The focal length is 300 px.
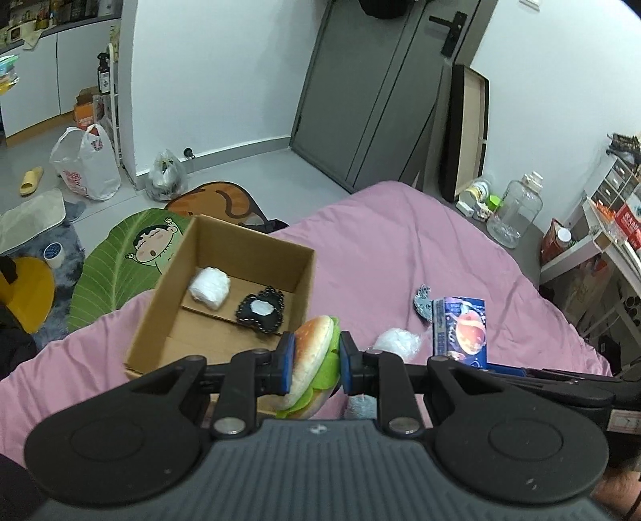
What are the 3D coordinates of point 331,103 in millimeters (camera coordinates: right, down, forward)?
(69, -806, 1314)

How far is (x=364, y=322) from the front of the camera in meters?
0.406

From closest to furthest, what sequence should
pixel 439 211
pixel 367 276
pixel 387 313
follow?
pixel 387 313 → pixel 367 276 → pixel 439 211

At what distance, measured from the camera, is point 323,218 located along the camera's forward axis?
20.95 inches

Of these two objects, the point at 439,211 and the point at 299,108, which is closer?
the point at 439,211

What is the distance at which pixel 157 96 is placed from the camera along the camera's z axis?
88.1 cm

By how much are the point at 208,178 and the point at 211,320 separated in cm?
110.0

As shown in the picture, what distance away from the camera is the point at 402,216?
57.9 cm

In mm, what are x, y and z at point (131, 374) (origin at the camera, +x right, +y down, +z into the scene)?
(-153, 89, 200)

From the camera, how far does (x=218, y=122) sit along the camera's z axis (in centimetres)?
119.0

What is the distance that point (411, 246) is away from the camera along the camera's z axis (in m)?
0.525

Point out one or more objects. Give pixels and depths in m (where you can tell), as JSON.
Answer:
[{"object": "open cardboard box", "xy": [168, 293], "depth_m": 0.288}, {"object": "grey door", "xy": [373, 88], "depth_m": 1.130}, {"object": "clear jug", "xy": [517, 209]}, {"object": "soft toy burger", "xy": [313, 365], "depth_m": 0.125}]

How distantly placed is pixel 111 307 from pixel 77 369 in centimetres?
59.3

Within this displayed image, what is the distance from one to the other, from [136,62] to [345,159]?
1062mm

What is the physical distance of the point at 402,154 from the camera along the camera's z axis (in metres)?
1.186

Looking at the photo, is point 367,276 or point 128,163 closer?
point 367,276

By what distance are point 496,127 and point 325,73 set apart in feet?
2.816

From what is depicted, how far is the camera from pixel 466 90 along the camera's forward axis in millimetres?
671
